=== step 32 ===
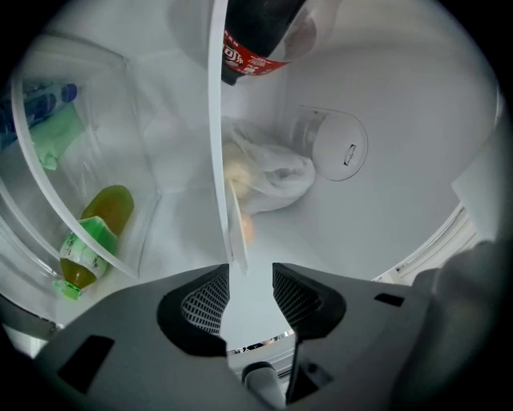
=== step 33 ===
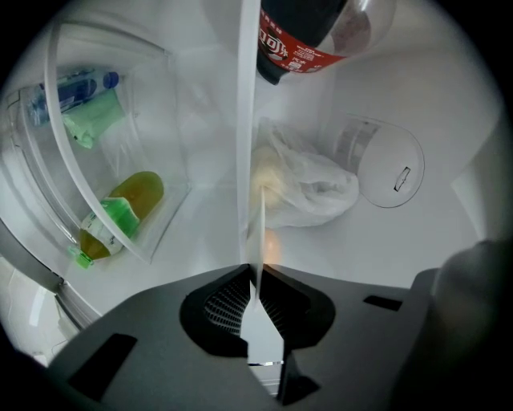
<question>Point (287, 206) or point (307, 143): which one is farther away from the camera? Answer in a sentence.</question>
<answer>In this photo, of point (287, 206) and point (307, 143), the more distant one is point (307, 143).</answer>
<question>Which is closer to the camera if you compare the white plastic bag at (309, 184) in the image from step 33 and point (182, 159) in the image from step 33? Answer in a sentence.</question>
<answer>From the camera's viewpoint, the closer of the white plastic bag at (309, 184) in the image from step 33 and point (182, 159) in the image from step 33 is the white plastic bag at (309, 184) in the image from step 33.</answer>
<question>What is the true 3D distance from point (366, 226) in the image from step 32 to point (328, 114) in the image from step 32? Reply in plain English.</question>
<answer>Straight-line distance, point (366, 226) in the image from step 32 to point (328, 114) in the image from step 32: 0.215 metres.</answer>
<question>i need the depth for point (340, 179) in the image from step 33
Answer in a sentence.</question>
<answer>The camera sees point (340, 179) in the image from step 33 at a depth of 0.175 metres.</answer>
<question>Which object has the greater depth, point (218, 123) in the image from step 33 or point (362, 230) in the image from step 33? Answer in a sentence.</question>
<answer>Looking at point (218, 123) in the image from step 33 and point (362, 230) in the image from step 33, the one further back is point (218, 123) in the image from step 33.</answer>
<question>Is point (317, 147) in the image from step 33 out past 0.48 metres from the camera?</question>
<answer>no</answer>
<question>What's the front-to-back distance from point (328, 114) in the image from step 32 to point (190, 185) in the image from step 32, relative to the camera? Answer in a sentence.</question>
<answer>Measured from the camera, point (190, 185) in the image from step 32 sits behind point (328, 114) in the image from step 32 by 0.191 metres.</answer>
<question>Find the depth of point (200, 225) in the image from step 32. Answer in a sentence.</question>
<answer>From where the picture was taken, point (200, 225) in the image from step 32 is about 0.277 metres away.</answer>
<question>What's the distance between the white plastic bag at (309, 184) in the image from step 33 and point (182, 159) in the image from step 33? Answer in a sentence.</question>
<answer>Point (182, 159) in the image from step 33 lies at a distance from the white plastic bag at (309, 184) in the image from step 33 of about 0.353 metres.</answer>
